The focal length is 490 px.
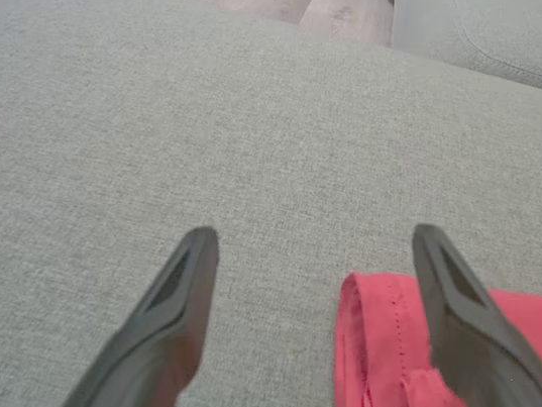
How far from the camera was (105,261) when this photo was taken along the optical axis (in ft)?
0.665

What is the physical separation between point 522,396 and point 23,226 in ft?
0.656

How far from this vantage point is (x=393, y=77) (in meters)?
0.363

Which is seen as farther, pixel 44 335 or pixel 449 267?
pixel 44 335

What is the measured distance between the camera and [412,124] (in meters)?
0.309

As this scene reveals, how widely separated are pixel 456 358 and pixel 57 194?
195 millimetres

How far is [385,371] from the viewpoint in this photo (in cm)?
16.6

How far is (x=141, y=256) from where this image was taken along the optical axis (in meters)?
0.206

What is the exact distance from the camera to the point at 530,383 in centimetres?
6.6

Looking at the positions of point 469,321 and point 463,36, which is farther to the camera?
point 463,36

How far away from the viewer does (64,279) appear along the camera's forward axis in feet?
0.639

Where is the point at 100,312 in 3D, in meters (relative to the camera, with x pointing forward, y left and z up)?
(0.187, 0.062, -0.040)

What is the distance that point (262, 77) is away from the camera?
328mm

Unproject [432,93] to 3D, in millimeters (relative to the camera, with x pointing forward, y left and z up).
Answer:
(353, -118, 81)

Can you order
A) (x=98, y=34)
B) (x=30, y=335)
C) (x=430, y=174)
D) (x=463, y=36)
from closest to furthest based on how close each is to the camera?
(x=30, y=335) < (x=430, y=174) < (x=98, y=34) < (x=463, y=36)

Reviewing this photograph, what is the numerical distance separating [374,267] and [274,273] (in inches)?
1.78

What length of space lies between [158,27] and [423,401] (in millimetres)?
321

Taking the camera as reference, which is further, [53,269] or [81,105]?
[81,105]

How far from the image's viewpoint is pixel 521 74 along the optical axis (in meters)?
0.564

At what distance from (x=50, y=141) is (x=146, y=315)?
197 millimetres

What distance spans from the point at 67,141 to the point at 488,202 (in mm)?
220

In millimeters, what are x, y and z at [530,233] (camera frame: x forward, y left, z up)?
(243, -133, -16)

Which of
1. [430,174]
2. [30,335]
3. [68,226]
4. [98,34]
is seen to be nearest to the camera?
[30,335]
